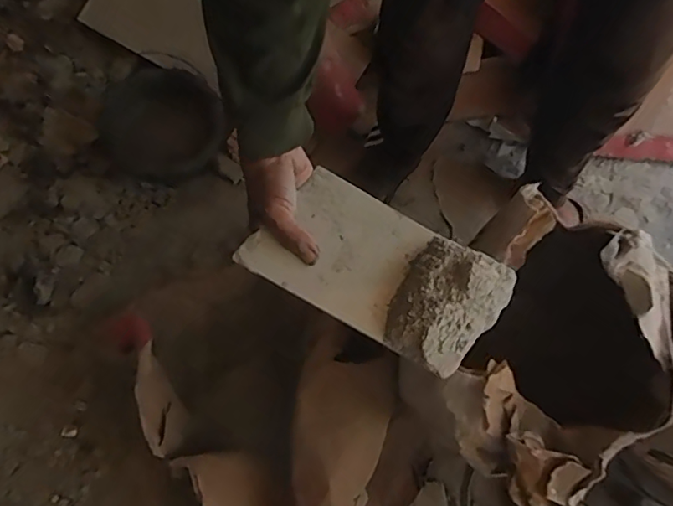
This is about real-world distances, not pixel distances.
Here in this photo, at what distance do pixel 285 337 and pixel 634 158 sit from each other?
855 millimetres

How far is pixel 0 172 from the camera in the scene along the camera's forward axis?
3.877ft

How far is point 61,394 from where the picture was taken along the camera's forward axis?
1.07m

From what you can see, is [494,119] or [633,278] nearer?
[633,278]

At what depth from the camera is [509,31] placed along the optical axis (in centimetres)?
113.6

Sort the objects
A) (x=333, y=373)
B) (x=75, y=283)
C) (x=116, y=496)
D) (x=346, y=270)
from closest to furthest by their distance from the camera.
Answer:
(x=346, y=270) < (x=333, y=373) < (x=116, y=496) < (x=75, y=283)

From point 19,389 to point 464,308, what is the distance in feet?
3.19

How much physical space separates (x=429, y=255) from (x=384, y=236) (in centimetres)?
4.9

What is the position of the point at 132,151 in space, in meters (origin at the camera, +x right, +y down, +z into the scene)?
(-0.458, -0.229, 1.190)

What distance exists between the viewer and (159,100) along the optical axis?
3.867 feet

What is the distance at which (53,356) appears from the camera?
3.574 feet

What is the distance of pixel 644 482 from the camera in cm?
75.2

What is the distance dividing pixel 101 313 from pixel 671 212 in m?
1.21

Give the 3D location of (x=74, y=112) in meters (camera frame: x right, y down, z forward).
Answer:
(-0.607, -0.325, 1.225)

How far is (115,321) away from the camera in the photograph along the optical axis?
1053 mm

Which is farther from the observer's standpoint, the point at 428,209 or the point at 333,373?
the point at 428,209

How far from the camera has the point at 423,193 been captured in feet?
3.94

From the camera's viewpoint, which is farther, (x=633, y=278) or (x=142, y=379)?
(x=142, y=379)

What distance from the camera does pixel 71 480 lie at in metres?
1.00

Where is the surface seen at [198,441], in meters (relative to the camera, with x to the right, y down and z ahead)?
(-0.244, 0.332, 0.936)

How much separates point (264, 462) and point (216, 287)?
372 mm

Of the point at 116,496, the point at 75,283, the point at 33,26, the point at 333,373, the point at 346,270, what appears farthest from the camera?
the point at 33,26

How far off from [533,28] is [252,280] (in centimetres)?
80.5
